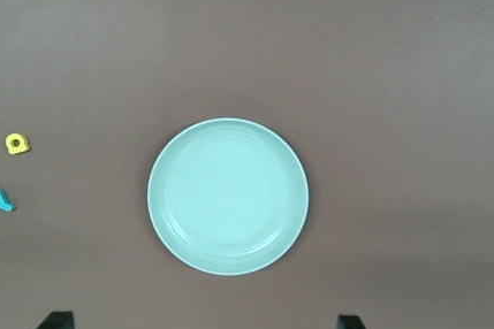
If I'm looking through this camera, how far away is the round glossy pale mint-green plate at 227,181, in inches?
about 22.3 inches
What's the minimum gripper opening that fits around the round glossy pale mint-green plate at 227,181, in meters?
about 0.198 meters
